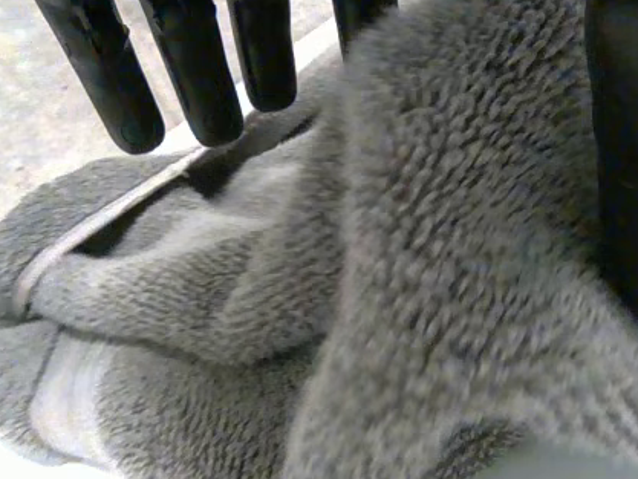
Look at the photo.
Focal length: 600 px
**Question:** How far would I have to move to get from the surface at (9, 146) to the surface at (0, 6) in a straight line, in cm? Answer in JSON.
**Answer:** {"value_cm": 12.0}

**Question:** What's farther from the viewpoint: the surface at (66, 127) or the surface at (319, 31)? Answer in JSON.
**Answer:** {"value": "surface at (319, 31)"}

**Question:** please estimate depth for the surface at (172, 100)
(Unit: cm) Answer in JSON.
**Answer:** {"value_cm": 63.0}

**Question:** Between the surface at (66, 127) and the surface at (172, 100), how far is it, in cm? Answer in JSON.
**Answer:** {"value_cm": 10.7}

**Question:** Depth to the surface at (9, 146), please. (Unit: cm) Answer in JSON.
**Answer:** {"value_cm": 55.8}

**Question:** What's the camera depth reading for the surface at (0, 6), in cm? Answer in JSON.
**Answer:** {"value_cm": 53.9}

